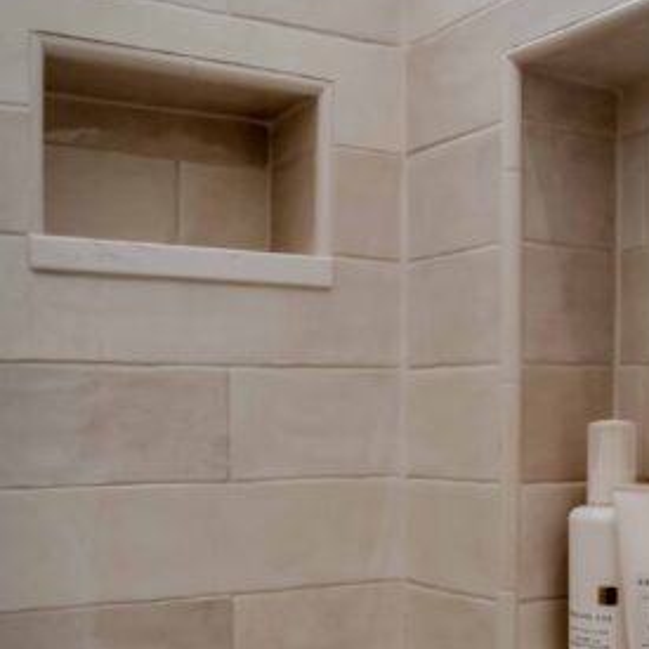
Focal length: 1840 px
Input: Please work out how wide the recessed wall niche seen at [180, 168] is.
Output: Around 0.198 meters across.
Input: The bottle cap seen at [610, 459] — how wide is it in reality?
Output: Just about 0.031 meters.
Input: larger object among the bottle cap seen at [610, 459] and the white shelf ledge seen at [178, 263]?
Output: The white shelf ledge, by longest dimension.
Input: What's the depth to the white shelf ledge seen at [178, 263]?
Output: Its depth is about 1.197 meters.
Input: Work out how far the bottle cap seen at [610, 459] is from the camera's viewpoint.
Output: 1.178 meters, roughly.
